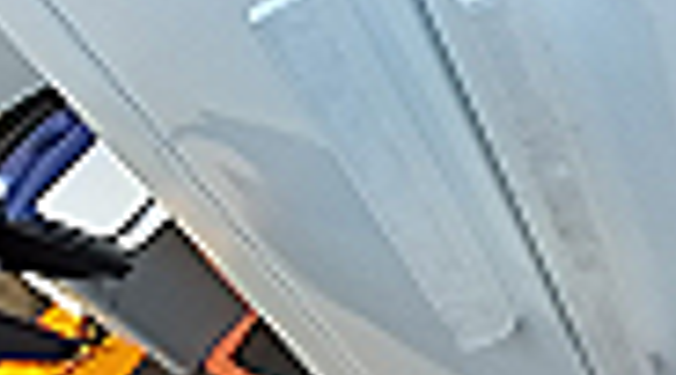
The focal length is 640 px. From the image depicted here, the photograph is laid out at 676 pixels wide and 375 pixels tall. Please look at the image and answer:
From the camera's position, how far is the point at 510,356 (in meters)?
0.369

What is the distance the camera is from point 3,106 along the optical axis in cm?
173.1

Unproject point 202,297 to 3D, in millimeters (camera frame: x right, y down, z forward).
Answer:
(-339, 277, 1627)

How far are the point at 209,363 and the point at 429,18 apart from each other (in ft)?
5.155

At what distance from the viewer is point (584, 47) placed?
0.591 ft

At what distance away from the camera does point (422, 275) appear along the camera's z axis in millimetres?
283

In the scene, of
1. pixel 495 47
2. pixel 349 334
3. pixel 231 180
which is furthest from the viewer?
pixel 349 334

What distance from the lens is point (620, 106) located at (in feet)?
0.611

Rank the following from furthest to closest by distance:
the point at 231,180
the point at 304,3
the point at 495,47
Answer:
the point at 231,180 > the point at 304,3 > the point at 495,47

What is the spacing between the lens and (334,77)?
23.2 centimetres

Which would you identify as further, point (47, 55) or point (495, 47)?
point (47, 55)

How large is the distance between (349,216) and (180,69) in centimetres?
12.4

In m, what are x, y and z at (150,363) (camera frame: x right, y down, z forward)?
(-0.510, 0.482, 1.776)

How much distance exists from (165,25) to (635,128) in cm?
23.2

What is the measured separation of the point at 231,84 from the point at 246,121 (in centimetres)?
3.1

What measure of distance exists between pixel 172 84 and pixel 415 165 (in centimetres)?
17.9

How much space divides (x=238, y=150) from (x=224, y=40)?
0.335ft

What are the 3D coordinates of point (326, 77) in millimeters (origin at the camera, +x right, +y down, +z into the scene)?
(-4, -40, 232)

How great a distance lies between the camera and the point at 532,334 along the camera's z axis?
0.329m

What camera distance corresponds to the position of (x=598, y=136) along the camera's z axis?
0.654ft

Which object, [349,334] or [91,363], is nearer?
[349,334]

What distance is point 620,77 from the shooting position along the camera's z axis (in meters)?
0.179

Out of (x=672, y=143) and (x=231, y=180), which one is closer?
(x=672, y=143)
